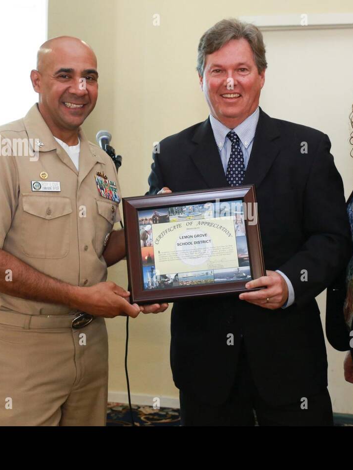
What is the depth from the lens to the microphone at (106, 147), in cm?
250.4
